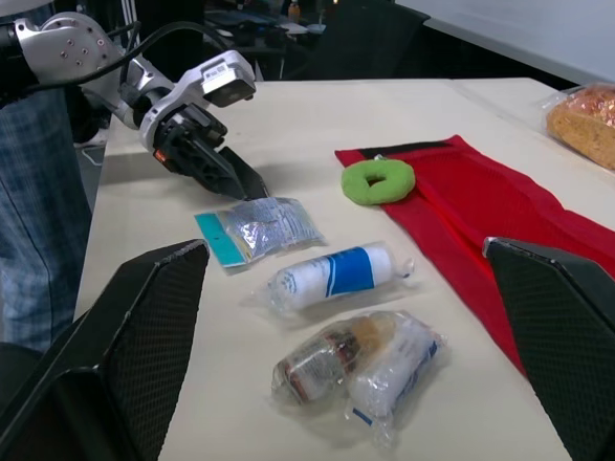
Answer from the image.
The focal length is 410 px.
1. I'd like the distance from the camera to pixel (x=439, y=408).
Pixel (x=439, y=408) sits about 23.0cm away.
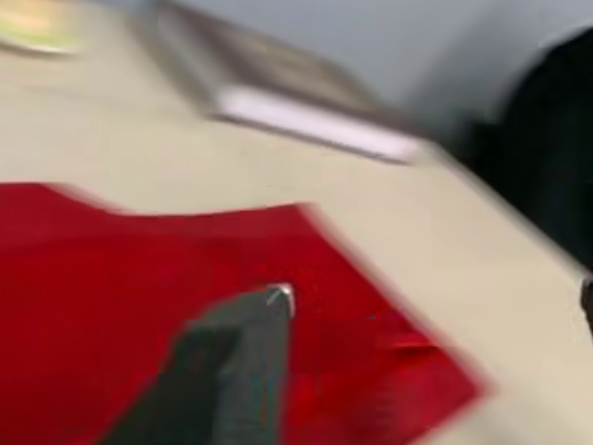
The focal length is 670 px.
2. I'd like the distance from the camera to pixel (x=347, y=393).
Pixel (x=347, y=393) sits about 30.2cm away.
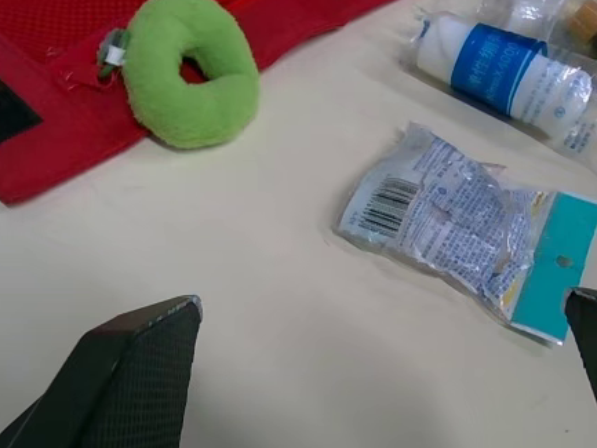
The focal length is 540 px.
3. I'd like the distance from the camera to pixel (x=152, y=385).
Pixel (x=152, y=385) sits about 7.8cm away.
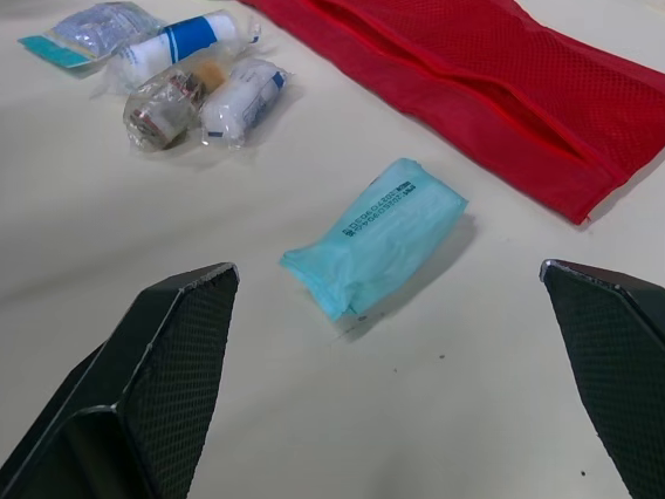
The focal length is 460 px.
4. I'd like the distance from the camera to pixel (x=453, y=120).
Pixel (x=453, y=120) sits about 28.0cm away.
